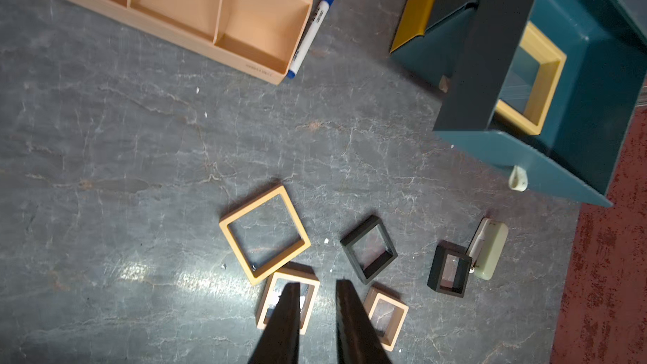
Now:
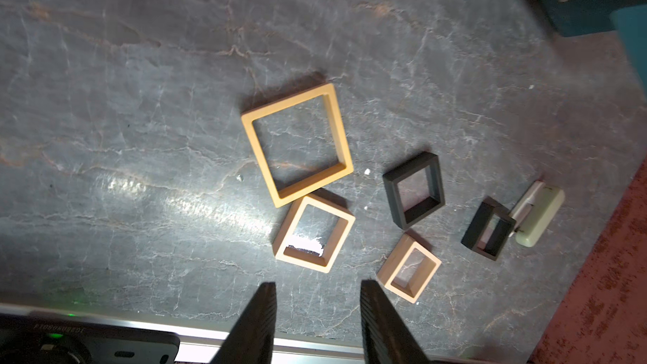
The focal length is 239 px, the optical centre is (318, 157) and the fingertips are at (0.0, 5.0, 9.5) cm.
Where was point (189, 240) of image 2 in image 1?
[188, 323]
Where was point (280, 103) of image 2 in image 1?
[248, 207]
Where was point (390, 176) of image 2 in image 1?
[345, 241]
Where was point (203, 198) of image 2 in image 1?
[197, 287]
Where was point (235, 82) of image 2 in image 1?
[214, 198]
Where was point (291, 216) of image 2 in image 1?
[266, 290]
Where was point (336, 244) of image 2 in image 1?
[308, 307]
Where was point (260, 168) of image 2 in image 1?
[237, 257]
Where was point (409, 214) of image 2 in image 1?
[368, 270]
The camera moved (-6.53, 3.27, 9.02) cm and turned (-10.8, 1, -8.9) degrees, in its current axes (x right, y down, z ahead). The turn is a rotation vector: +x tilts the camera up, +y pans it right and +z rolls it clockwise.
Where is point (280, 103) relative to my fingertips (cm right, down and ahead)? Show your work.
Same point in image 1: (248, 207)
Lens distortion: small, but non-square pixels can throw off triangulation
Estimated depth ≈ 21.2 cm
Right of the camera ≈ -3.3 cm
Down from the camera ≈ -4.5 cm
From the fingertips = (right, down, depth) − fingertips = (-3.3, -4.5, 21.2) − (0.0, 5.0, 9.5) = (-3.3, -9.5, 11.7) cm
Would closing now pinch that exact spot? no
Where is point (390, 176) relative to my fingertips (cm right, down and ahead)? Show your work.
Same point in image 1: (345, 241)
Lens distortion: small
With the camera's turn undone = (345, 241) rotated by (10.8, -1, 8.9) degrees = (330, 196)
Disparity in x = 330 − 390 = -60 px
Pixels from centre = 330 − 318 = 12 px
Depth = (focal length × move right − pixels from centre × move ahead) / disparity = (239 × (-6.53) − 12 × 9.02) / (-60) = (-1560.67 − 108.24) / (-60) = -1668.91 / (-60) = 27.8 cm
Right of the camera ≈ 8.4 cm
Down from the camera ≈ 2.0 cm
From the fingertips = (right, down, depth) − fingertips = (8.4, 2.0, 27.8) − (0.0, 5.0, 9.5) = (8.4, -3.0, 18.3) cm
Would closing now pinch that exact spot? no
